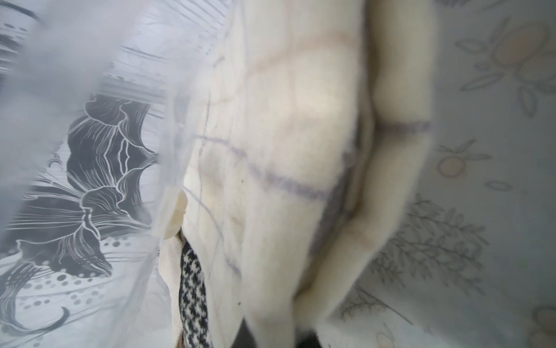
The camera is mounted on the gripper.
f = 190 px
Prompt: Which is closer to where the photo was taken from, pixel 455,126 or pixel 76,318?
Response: Pixel 455,126 is closest.

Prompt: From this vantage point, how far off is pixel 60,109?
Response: The depth is 50.5 cm.

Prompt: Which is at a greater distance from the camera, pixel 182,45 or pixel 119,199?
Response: Looks like pixel 119,199.

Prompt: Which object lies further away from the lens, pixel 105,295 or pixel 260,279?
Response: The more distant is pixel 105,295.

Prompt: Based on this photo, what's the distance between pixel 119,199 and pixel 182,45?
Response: Close to 46.1 cm.

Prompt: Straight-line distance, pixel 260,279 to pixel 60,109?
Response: It's about 72.7 cm.

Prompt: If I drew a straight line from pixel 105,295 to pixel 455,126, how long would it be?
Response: I get 82.4 cm.

